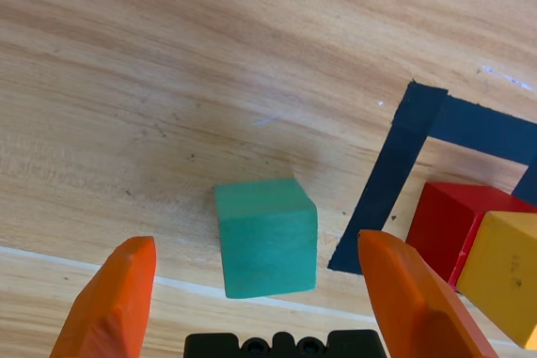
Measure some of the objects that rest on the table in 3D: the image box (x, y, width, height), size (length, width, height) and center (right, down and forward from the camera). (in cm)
green cube: [215, 179, 103, 120], [4.0, 3.9, 4.1], [-0.3, 2.5, 17.0] cm

